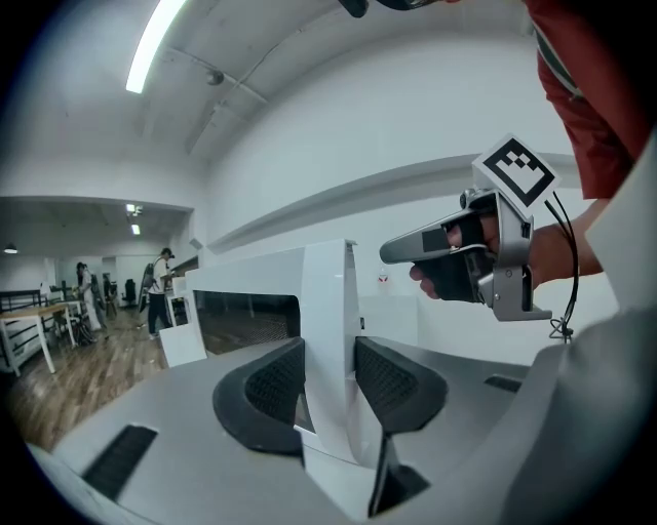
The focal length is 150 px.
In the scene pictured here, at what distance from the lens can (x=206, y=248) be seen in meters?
2.094

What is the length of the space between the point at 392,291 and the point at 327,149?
1.057 m

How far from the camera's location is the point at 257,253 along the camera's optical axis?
160.2 centimetres

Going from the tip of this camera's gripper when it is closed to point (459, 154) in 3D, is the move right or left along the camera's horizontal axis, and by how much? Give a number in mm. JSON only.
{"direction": "right", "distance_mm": 666}

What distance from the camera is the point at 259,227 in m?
1.562

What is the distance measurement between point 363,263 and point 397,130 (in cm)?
86.3

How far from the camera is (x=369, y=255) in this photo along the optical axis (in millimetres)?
1001

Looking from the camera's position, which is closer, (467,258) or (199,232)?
(467,258)

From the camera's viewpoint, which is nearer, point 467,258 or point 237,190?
point 467,258

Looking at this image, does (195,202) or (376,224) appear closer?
(376,224)

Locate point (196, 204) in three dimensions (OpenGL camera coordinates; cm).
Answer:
(-214.6, 91.6, -195.7)

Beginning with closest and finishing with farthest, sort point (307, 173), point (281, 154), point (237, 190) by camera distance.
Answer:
point (307, 173) < point (281, 154) < point (237, 190)

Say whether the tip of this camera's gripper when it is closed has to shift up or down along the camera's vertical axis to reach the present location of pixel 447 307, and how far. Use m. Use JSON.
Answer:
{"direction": "down", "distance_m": 0.216}

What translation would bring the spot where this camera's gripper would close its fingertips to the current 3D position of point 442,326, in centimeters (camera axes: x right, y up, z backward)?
(67.0, -34.1, -66.4)

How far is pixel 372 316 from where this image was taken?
652 mm

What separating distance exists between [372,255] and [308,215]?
2.013 feet

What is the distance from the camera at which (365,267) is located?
101.1 cm

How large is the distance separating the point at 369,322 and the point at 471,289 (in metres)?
0.500

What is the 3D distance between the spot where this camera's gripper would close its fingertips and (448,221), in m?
0.136

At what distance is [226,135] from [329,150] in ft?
6.749

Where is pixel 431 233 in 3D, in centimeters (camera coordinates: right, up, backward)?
(9.7, 2.7, -13.1)

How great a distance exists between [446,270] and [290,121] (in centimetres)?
170.5

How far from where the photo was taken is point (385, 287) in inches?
36.75

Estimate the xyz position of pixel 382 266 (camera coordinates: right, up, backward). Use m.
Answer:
(0.329, -0.030, -0.951)

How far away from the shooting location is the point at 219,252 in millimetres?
2123

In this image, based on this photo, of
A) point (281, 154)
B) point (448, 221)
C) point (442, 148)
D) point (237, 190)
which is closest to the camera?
point (448, 221)

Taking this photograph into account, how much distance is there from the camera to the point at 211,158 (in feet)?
6.703
